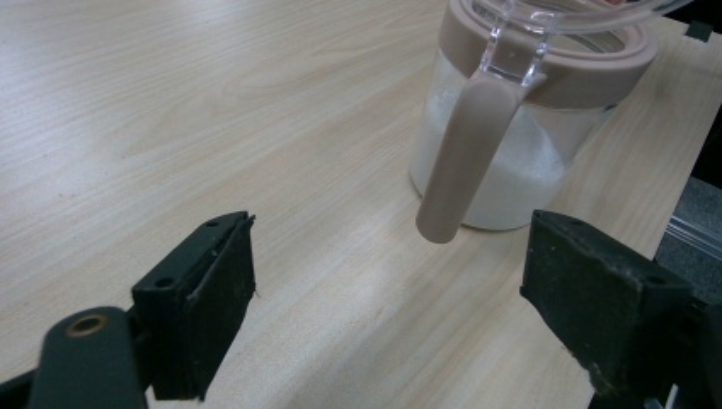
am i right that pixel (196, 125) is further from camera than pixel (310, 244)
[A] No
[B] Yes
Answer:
[B] Yes
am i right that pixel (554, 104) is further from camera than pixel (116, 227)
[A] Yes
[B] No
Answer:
[B] No
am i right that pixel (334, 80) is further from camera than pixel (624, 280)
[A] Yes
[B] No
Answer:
[A] Yes
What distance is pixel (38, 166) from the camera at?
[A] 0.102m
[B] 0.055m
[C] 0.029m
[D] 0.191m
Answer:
[D] 0.191m
